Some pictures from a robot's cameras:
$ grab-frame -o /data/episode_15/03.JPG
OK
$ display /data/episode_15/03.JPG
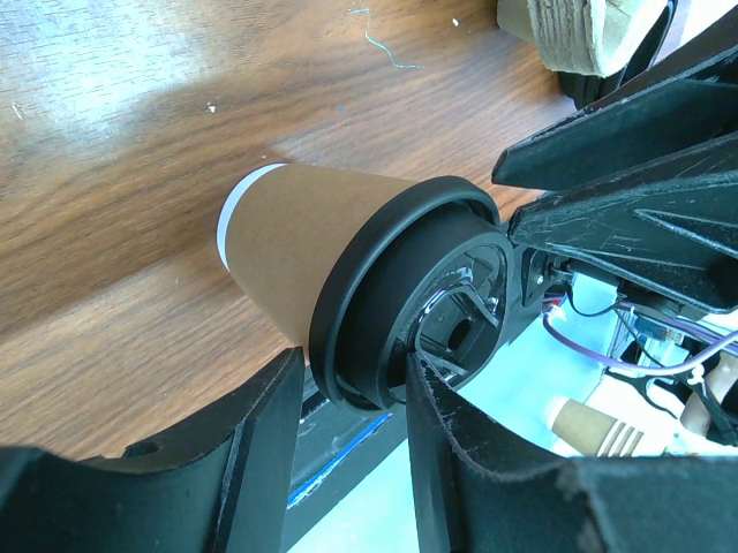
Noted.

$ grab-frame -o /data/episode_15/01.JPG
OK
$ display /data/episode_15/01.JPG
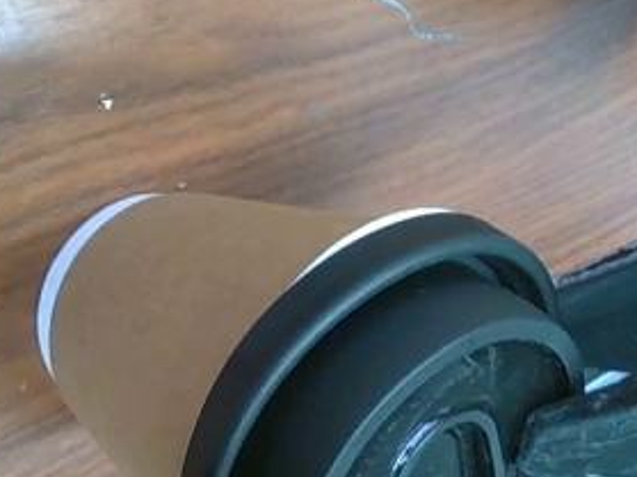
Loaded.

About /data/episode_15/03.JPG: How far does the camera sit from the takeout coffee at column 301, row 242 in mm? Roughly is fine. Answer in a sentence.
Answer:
The z-distance from the camera to the takeout coffee at column 301, row 242 is 147 millimeters.
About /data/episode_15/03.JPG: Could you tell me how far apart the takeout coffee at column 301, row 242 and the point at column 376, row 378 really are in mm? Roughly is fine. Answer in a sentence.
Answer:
The direct distance between the takeout coffee at column 301, row 242 and the point at column 376, row 378 works out to 50 millimeters.
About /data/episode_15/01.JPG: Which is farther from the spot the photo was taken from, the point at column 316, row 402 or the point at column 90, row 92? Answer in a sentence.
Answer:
In terms of distance to the camera, between the point at column 316, row 402 and the point at column 90, row 92 the larger belongs to the point at column 90, row 92.
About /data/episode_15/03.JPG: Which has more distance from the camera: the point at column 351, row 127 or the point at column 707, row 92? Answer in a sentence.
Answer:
Depth comparison of the point at column 707, row 92 and the point at column 351, row 127: the farther is the point at column 351, row 127.
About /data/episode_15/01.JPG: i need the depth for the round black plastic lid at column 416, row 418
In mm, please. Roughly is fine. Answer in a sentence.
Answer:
The depth of the round black plastic lid at column 416, row 418 is 147 millimeters.
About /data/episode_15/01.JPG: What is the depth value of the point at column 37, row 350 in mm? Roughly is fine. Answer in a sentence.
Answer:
The z-distance from the camera to the point at column 37, row 350 is 213 millimeters.
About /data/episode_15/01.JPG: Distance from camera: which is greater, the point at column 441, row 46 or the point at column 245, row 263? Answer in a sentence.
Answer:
Comparing how far the point at column 441, row 46 and the point at column 245, row 263 are from the camera, the farther is the point at column 441, row 46.
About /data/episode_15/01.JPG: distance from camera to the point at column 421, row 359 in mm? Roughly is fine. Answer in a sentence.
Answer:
Seen from the camera, the point at column 421, row 359 lies at a depth of 138 millimeters.
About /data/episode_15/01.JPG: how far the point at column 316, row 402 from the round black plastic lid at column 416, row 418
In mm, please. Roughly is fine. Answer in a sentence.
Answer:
The straight-line distance between the point at column 316, row 402 and the round black plastic lid at column 416, row 418 is 20 millimeters.
